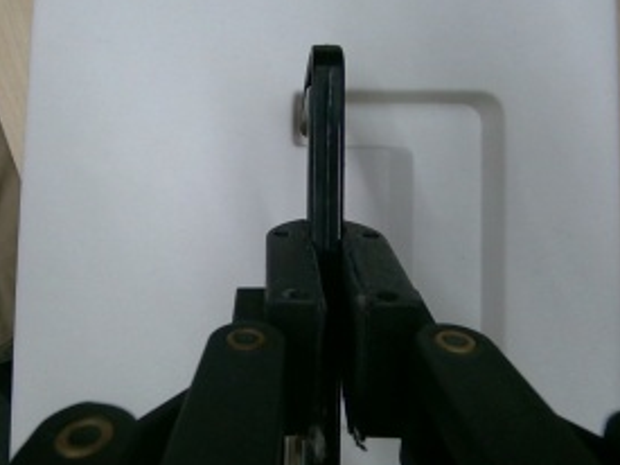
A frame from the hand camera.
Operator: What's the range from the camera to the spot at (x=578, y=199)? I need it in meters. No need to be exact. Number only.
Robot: 0.13
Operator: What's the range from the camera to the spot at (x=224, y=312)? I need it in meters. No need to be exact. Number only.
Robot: 0.14
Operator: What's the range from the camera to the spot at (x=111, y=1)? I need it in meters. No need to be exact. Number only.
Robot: 0.13
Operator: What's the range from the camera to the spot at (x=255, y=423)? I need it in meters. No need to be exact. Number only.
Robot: 0.06
